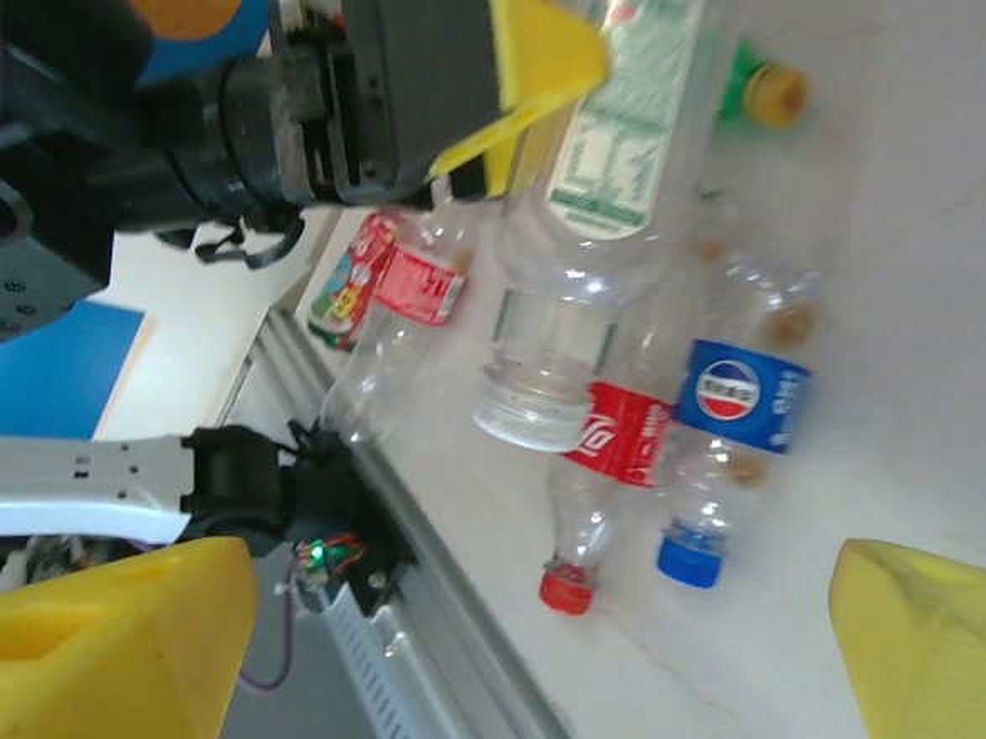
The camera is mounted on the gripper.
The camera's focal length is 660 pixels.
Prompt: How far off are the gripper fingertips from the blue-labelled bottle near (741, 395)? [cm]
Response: 21.9 centimetres

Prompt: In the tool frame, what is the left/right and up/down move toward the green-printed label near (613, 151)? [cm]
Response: 2.1 centimetres to the right / 3.2 centimetres up

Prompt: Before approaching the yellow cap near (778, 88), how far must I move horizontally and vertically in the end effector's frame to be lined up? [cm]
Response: 11.9 centimetres to the right / 3.5 centimetres up

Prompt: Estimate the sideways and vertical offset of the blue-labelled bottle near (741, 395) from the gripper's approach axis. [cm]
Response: 8.9 centimetres to the right / 8.3 centimetres down

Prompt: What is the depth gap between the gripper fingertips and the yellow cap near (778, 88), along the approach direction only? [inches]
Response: 11.3 inches

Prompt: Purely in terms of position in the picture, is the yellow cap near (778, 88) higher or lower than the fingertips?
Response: higher

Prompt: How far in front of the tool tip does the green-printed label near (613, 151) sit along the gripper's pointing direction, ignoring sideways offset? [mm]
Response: 134 millimetres

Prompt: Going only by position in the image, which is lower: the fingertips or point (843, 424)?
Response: the fingertips

